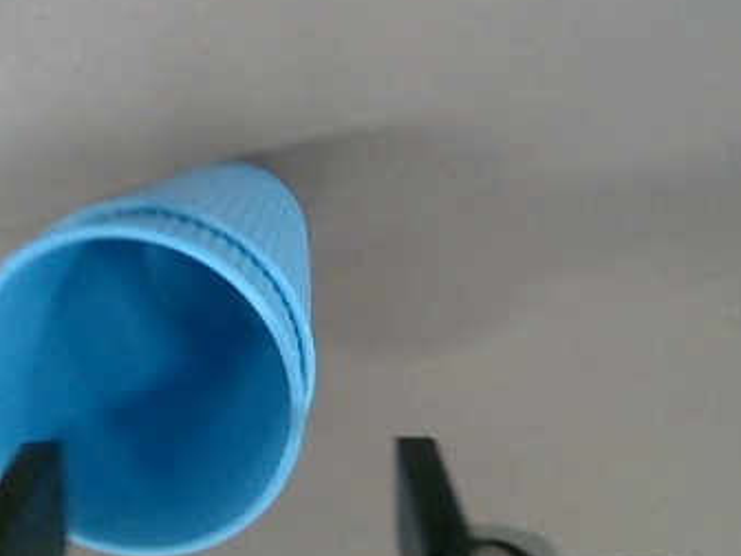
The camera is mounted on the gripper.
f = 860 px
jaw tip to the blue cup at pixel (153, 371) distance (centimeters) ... 9.7
